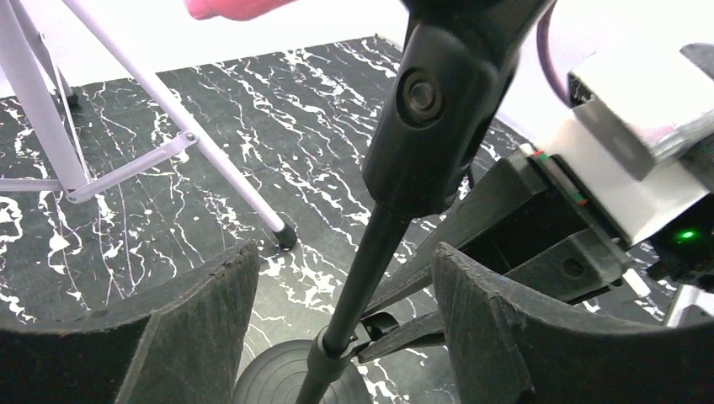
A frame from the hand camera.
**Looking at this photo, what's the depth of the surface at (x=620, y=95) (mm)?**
119 mm.

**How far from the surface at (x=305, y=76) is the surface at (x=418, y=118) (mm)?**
596 mm.

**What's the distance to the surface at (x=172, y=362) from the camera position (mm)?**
78 mm.

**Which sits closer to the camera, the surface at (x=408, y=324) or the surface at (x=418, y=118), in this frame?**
The surface at (x=418, y=118).

